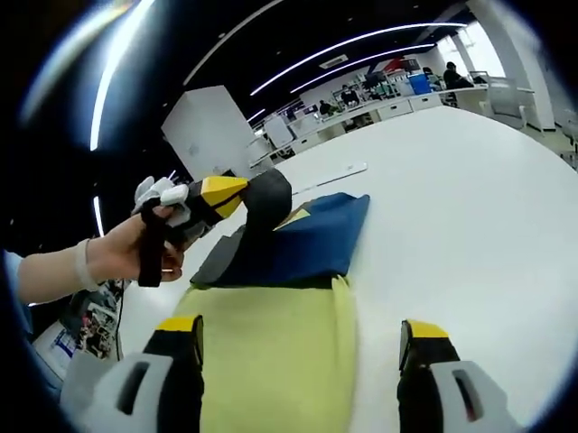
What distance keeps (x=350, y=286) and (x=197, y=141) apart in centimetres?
312.0

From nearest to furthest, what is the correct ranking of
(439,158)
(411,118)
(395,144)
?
(439,158) → (395,144) → (411,118)

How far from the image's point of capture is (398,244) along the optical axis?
0.556 ft

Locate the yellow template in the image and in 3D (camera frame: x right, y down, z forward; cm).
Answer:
[271,361], at (-2.3, 11.2, 13.3)

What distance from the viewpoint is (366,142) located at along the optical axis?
1.755 feet

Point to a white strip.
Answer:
(330, 173)

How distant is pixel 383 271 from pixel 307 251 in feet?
0.32

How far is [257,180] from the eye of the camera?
18.1 centimetres

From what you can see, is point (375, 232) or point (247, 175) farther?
point (247, 175)

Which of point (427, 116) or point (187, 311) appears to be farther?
point (427, 116)

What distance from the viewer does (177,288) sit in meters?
0.37

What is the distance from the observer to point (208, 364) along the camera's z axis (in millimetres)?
153

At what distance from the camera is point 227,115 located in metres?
2.55

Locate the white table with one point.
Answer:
[470,207]

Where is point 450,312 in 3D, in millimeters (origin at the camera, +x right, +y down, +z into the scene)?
(104, 57, 91)

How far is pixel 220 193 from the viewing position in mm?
162

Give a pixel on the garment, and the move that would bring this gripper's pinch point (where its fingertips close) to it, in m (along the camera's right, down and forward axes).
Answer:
(298, 248), offset (-0.012, -0.031, 0.112)

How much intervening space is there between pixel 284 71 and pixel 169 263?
499.0cm

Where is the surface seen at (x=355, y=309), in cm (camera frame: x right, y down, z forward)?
(4.6, 6.5, 14.0)

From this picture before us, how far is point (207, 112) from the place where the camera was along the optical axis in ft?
7.46

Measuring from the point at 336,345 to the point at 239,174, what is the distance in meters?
2.83
